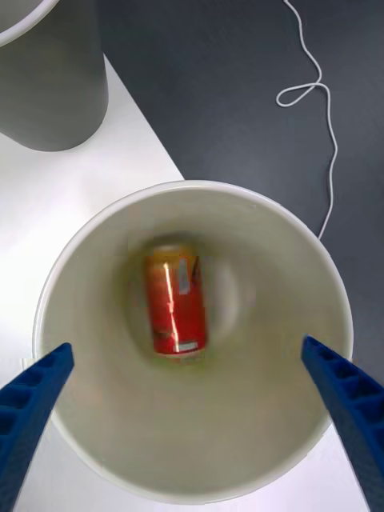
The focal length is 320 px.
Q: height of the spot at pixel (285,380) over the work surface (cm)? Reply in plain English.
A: Measured up from the work surface, the spot at pixel (285,380) is at 19.1 centimetres.
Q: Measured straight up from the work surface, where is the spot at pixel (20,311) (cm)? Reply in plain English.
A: Measured up from the work surface, the spot at pixel (20,311) is at 0.0 centimetres.
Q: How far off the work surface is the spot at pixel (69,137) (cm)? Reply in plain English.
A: Relative to the work surface, the height of the spot at pixel (69,137) is 3.6 centimetres.
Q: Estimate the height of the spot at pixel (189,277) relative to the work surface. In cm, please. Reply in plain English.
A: Relative to the work surface, the height of the spot at pixel (189,277) is 10.8 centimetres.
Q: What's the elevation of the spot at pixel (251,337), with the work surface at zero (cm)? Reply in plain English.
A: The spot at pixel (251,337) is 10.9 centimetres above the work surface.
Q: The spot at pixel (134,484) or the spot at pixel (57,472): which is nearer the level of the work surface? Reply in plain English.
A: The one that's lower is the spot at pixel (57,472).
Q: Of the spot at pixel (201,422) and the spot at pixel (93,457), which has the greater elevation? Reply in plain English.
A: The one that's higher is the spot at pixel (93,457).
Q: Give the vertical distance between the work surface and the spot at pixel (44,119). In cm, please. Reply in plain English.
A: Relative to the work surface, the height of the spot at pixel (44,119) is 10.2 centimetres.
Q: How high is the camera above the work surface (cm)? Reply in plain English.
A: The camera is 44.4 centimetres above the work surface.
